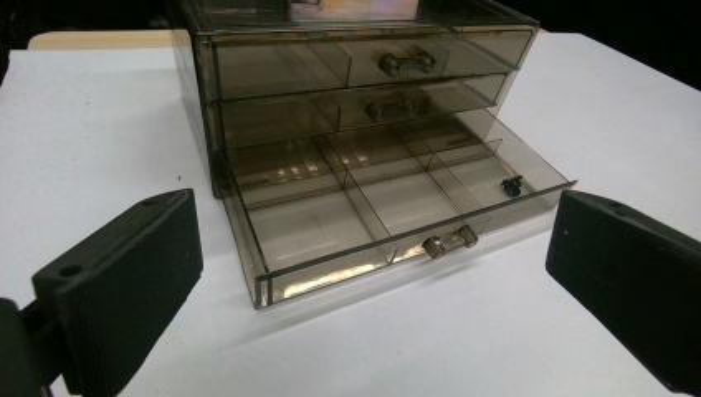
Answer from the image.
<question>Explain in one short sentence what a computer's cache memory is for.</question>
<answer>Cache memory keeps frequently used data close to the processor so it can be reached quickly.</answer>
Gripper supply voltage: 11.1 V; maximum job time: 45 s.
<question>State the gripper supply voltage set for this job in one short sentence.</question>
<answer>The gripper supply voltage is set to 11.1 V.</answer>
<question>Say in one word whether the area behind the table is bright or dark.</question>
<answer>Dark</answer>
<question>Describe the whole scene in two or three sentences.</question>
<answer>A smoky, see-through plastic drawer unit stands on a white surface with its lowest drawer pulled open. The open drawer is divided into compartments, and a small dark object lies in the one on the right. Two black gripper fingers reach in from the left and right edges of the view.</answer>
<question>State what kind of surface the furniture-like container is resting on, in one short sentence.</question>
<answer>It is resting on a flat white surface.</answer>
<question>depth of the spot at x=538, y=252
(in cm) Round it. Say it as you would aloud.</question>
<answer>twenty-four centimetres</answer>
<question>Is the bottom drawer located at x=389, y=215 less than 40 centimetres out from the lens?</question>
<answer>yes</answer>
